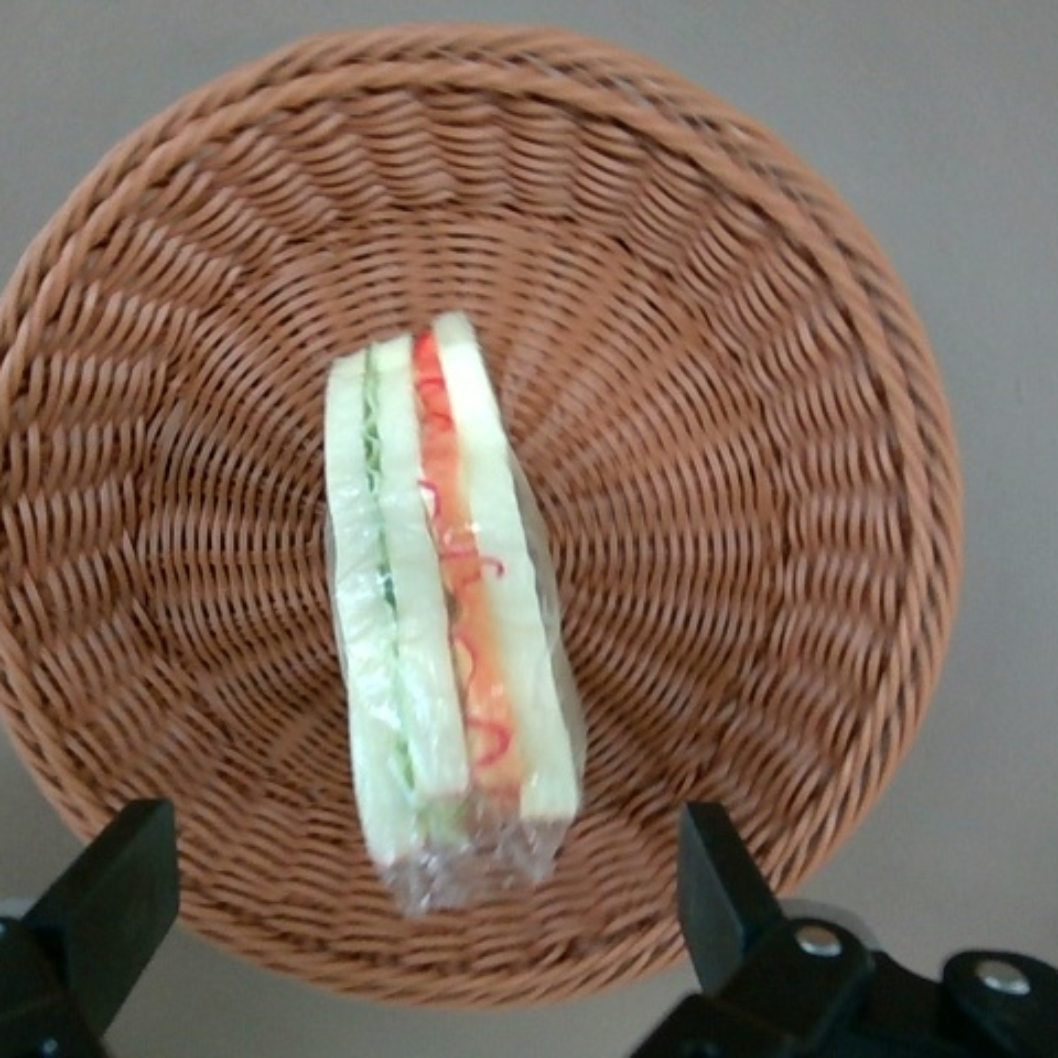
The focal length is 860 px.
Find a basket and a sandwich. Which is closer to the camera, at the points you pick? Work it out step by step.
Basket: pixel (779, 441), depth: about 27.9 cm
Sandwich: pixel (446, 620), depth: about 20.4 cm
Compare the depths: 20.4 < 27.9
Answer: sandwich
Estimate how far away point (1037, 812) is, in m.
0.322
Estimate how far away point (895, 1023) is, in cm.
9.7
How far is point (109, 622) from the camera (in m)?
0.289
